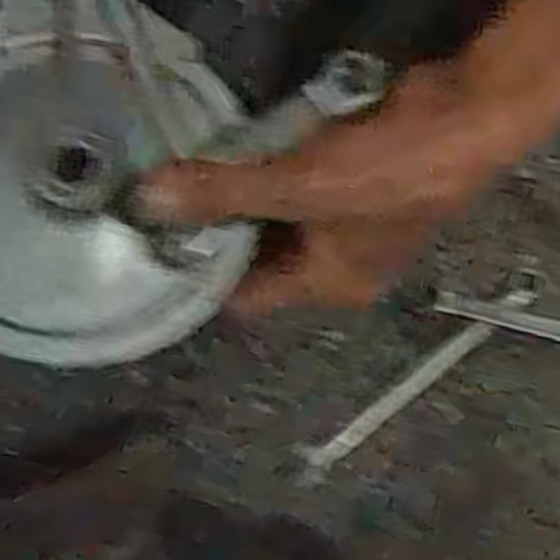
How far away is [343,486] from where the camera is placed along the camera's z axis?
14.85 inches

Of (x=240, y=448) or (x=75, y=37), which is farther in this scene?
(x=240, y=448)

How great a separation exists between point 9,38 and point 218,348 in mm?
146

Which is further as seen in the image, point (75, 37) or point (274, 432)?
point (274, 432)

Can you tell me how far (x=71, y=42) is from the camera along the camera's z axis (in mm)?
347

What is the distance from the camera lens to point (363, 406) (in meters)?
0.387

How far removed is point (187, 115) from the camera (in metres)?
0.351

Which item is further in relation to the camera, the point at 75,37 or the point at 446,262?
the point at 446,262

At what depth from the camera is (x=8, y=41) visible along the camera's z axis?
0.336 metres

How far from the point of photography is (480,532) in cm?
37.3

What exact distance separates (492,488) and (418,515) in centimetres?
3.2

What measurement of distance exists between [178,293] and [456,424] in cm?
12.9

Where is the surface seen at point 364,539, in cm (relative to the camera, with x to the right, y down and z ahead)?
(3.4, 10.3, 37.3)

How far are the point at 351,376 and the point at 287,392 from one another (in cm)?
2.7

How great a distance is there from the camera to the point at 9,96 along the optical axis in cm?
33.4

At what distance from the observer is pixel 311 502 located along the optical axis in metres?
0.376

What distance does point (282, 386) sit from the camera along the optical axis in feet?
1.292

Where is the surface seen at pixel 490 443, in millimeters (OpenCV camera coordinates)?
(87, 67, 381)

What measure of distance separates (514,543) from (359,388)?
8.8cm

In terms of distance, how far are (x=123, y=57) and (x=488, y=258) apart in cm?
17.4

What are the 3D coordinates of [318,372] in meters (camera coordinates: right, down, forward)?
(0.016, 0.039, 0.395)
